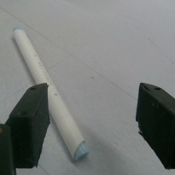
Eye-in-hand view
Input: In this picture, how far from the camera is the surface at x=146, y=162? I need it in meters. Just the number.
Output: 0.131
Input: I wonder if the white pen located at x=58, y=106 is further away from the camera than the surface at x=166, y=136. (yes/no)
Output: Yes.
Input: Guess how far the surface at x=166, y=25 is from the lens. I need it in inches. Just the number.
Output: 9.6
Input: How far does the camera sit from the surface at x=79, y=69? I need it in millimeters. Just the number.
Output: 177
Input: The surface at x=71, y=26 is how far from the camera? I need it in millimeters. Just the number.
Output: 219
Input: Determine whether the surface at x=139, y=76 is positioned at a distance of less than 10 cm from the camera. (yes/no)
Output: No.
